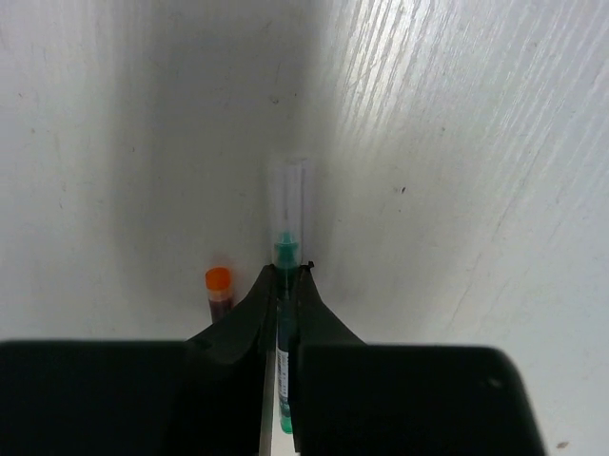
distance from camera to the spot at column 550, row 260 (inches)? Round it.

About 6 inches.

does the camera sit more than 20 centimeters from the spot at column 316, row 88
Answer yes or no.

No.

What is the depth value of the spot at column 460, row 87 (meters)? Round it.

About 0.12 meters.

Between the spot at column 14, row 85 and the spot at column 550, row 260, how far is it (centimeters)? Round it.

About 20 centimeters.

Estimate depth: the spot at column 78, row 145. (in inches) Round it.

About 5 inches.

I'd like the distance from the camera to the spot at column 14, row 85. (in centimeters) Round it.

About 12 centimeters.

